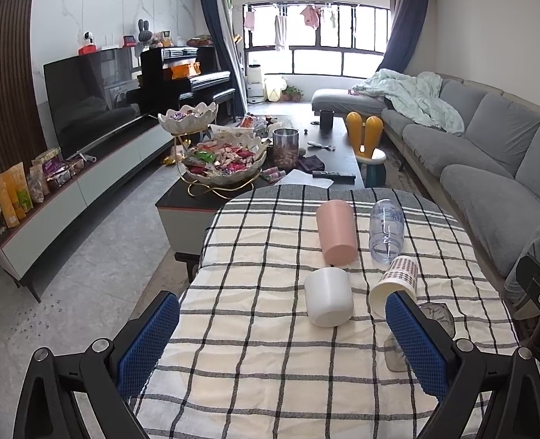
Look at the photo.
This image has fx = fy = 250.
Q: Which is more close to camera, the point at 281,267 or the point at 412,332?
A: The point at 412,332.
Q: Which is nearer to the camera, would you say: the point at 173,159 or the point at 318,159?
A: The point at 318,159.
Q: the depth at the point at 122,272?
A: About 109.1 cm.
Q: Looking at this photo, what's the depth of the point at 75,299?
A: About 92.4 cm.
Q: Could you estimate how far the point at 405,91 is from the camera?
A: About 200.9 cm.
Q: Length of the straight line joining the point at 281,267 and the point at 122,272?
A: About 103.2 cm.
